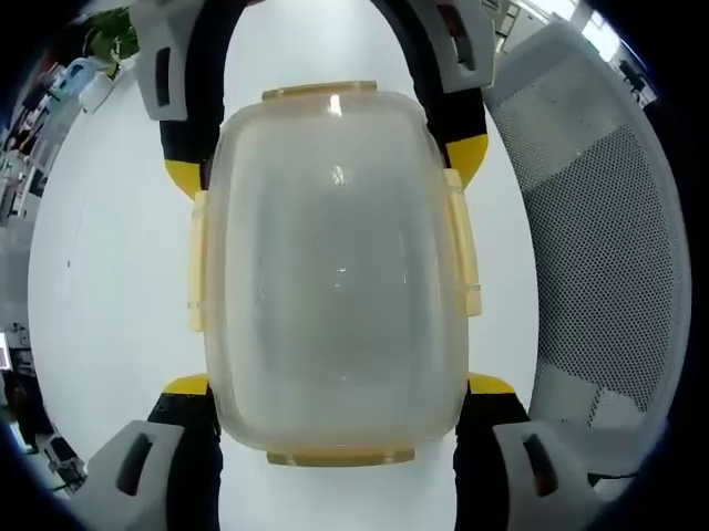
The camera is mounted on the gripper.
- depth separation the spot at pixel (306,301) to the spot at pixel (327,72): 9cm
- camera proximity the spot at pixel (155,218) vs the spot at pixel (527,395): the spot at pixel (527,395)
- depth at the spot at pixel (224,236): 10cm
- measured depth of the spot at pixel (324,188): 10cm
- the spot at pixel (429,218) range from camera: 10cm
